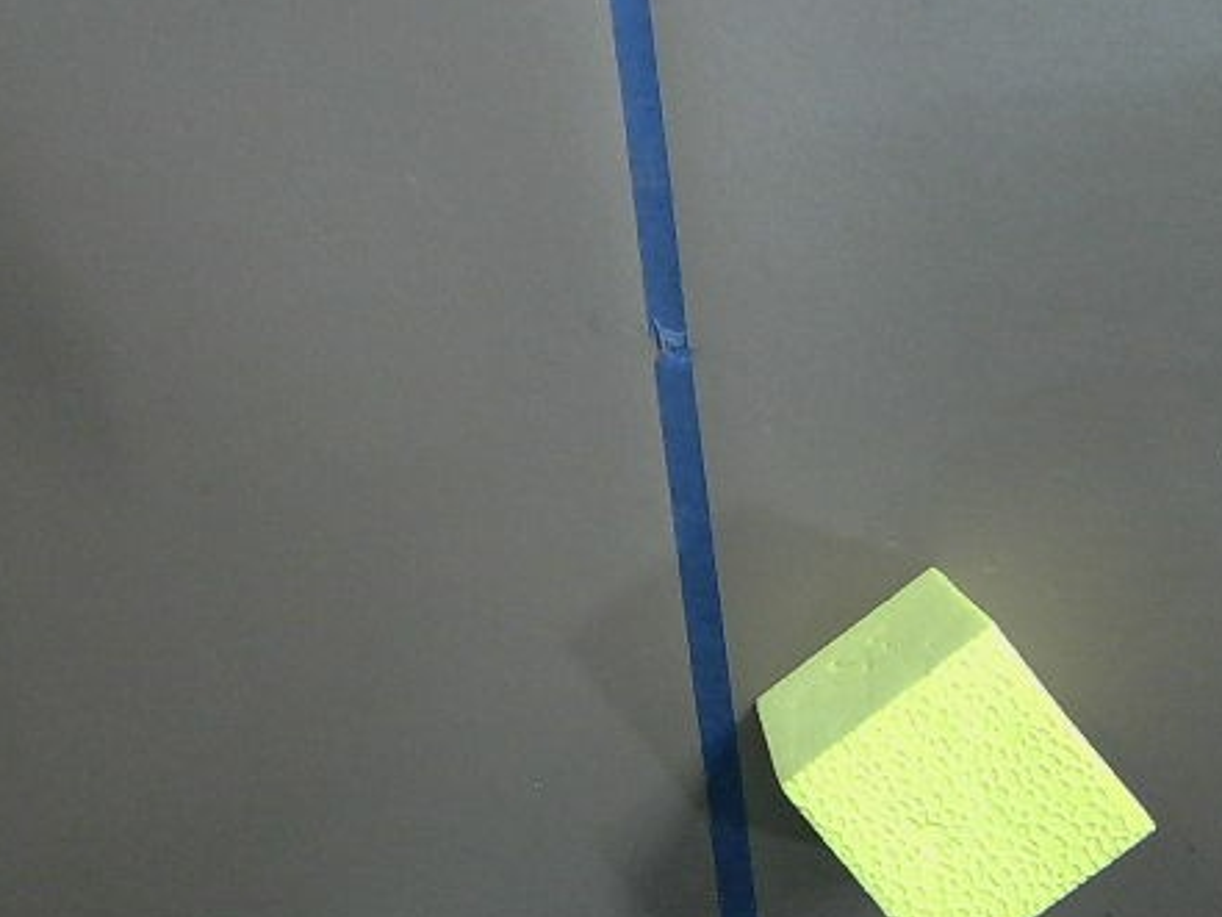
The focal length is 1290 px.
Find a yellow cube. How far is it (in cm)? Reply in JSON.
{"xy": [929, 754], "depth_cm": 28.2}
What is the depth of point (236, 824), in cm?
35.0
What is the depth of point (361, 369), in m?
0.337
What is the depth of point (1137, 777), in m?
0.343
